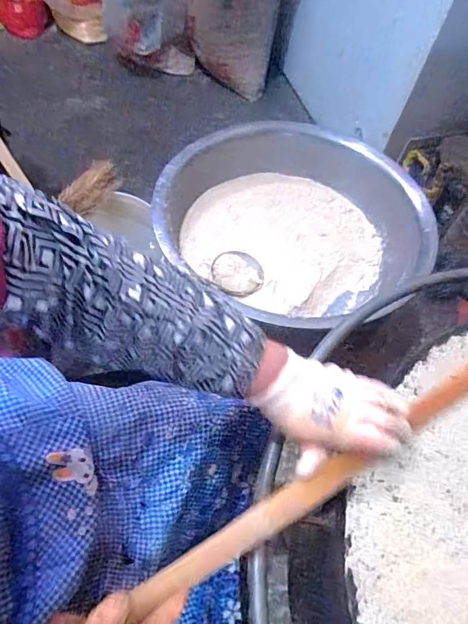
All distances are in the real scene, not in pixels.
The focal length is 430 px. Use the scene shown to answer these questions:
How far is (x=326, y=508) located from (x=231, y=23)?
159.5cm

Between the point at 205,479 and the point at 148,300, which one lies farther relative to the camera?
the point at 205,479

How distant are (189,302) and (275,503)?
0.692ft

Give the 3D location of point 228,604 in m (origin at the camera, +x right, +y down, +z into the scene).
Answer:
(-0.007, 0.406, 0.579)

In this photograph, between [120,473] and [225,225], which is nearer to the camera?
[120,473]

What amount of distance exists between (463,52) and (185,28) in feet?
3.11

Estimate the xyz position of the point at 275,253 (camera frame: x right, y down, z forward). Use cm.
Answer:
(8.3, -11.7, 90.2)

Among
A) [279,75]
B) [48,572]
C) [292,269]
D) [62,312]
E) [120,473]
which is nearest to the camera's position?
[62,312]

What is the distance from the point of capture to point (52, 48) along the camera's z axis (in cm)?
184.5

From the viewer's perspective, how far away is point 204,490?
0.49 meters

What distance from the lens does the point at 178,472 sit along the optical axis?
0.49 m

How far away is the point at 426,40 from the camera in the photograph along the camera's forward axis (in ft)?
3.79

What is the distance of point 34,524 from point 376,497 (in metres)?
0.35

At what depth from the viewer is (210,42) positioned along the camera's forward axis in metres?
1.59

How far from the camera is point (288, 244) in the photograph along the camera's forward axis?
0.91m

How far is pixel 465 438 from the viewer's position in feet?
1.56

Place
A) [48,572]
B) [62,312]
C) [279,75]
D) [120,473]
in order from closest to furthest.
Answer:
[62,312] → [48,572] → [120,473] → [279,75]

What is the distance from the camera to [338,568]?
15.77 inches

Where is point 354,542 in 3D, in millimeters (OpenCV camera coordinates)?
(116, 222, 410)

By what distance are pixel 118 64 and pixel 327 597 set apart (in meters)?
1.96

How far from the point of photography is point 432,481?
1.467 ft

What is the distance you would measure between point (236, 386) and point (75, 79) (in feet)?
6.40
